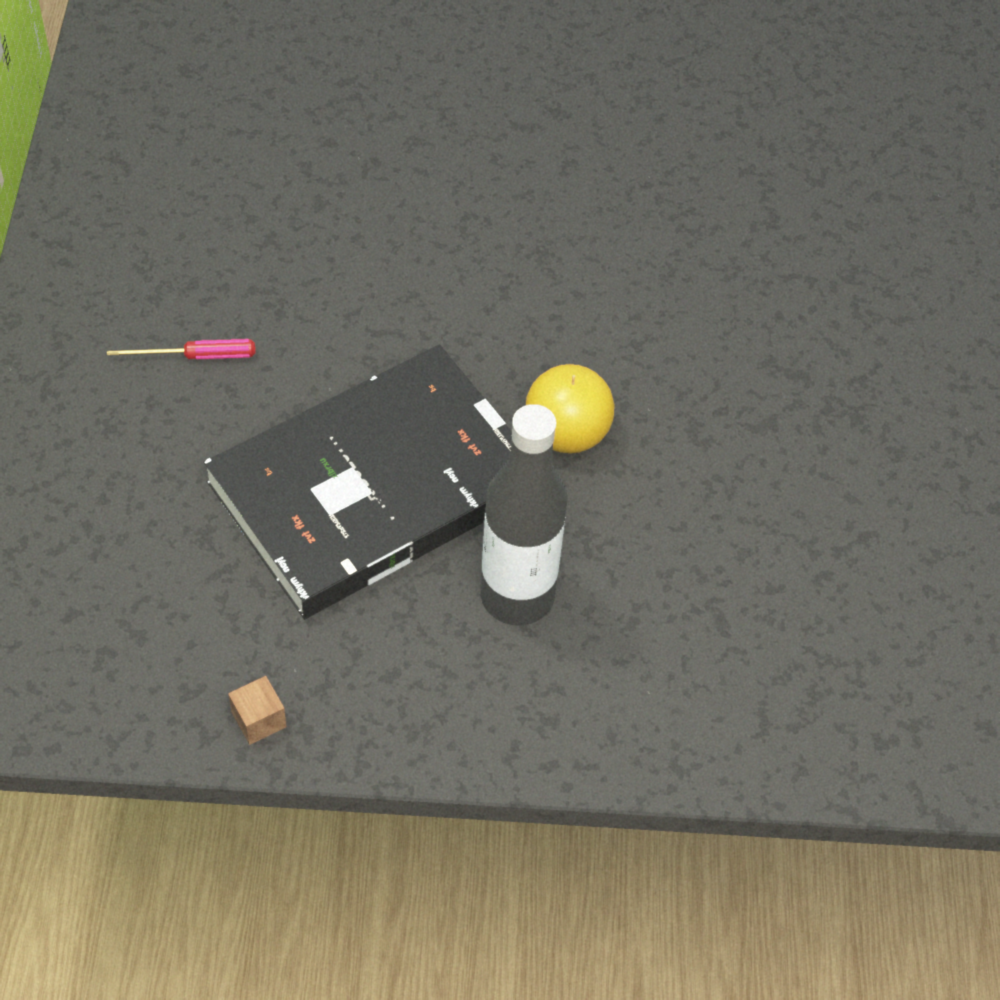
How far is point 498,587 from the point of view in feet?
4.65

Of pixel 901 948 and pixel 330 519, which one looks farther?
pixel 901 948

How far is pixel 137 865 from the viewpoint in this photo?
6.605ft

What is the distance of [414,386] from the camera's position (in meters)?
1.55

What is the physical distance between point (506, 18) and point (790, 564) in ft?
2.24

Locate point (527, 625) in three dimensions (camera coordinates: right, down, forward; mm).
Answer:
(22, 99, 1455)

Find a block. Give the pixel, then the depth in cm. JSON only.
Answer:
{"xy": [257, 710], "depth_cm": 136.8}

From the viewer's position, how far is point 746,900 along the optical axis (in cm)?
202.0

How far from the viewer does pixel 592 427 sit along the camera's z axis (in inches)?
59.28

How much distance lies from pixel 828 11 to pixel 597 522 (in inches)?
26.79

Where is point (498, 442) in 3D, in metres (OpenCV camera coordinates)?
(-0.001, -0.048, 1.518)

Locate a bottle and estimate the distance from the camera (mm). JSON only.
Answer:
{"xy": [524, 524], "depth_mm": 1337}

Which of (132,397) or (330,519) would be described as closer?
(330,519)

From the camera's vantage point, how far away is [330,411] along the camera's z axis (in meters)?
1.53

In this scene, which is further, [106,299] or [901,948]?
[901,948]

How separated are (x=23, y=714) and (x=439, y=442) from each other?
1.297ft

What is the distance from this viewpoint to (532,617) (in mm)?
1448

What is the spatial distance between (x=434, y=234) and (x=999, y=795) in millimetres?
704

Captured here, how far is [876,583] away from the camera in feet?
4.89
